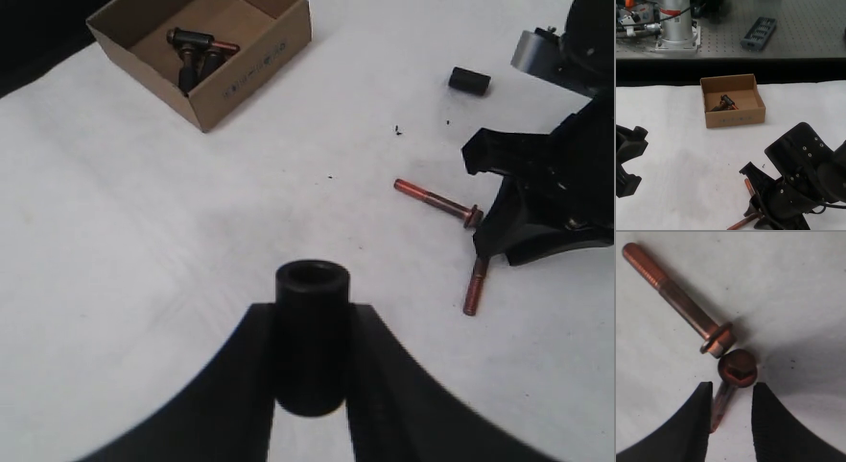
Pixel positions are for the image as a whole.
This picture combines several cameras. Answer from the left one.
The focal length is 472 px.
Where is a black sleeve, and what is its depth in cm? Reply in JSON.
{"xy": [312, 347], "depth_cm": 10.5}
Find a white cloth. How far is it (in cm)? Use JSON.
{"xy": [144, 241], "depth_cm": 39.4}
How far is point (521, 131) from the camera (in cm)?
41.8
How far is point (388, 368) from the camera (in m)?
0.085
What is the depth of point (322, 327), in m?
0.103
